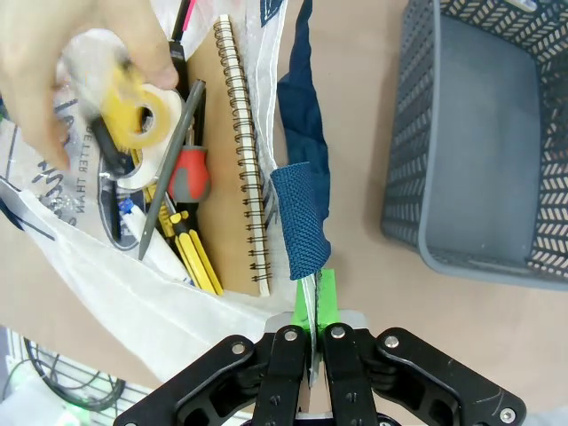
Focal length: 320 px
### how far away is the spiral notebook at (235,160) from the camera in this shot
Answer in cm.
21.5 cm

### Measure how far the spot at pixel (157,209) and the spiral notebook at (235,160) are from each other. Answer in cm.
8.0 cm

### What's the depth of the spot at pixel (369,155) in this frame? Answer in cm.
32.3 cm

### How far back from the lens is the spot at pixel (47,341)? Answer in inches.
13.2 in

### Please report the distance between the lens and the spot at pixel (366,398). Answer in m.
0.072 m

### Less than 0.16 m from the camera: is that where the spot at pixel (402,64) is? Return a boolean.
false

